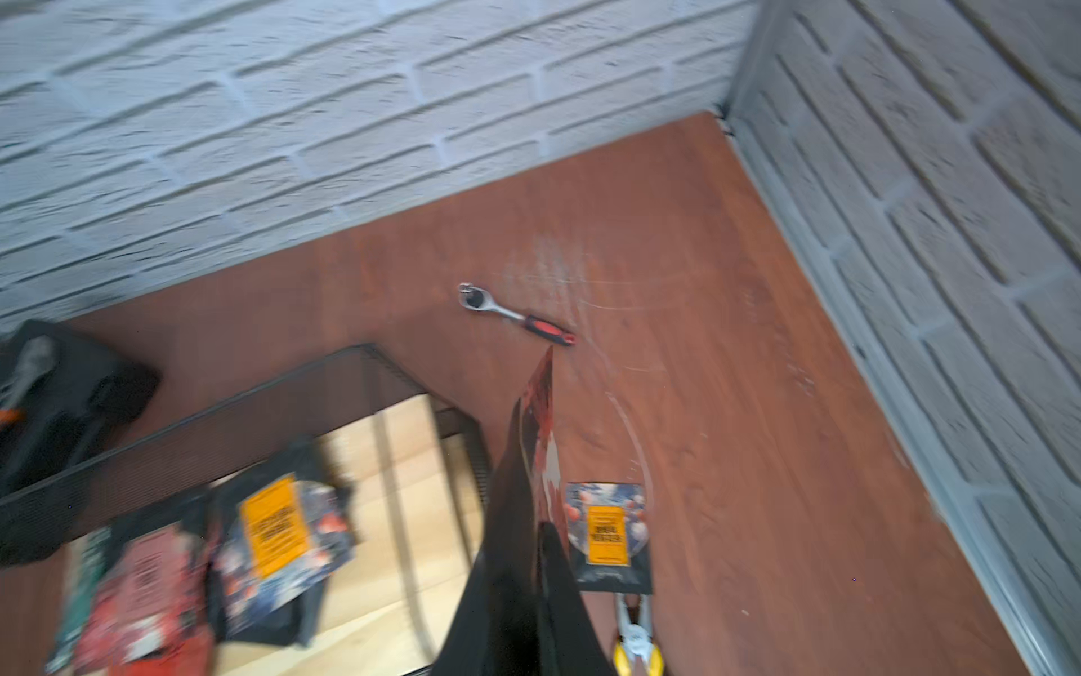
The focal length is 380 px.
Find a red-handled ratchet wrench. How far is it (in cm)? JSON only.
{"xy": [474, 299], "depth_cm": 47.3}
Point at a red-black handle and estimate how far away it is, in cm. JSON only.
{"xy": [542, 327], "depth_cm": 44.6}
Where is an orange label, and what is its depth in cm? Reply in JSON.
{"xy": [272, 515], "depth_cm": 24.9}
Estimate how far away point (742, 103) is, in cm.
52.6
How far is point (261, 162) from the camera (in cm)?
46.4
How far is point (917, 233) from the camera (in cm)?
35.8
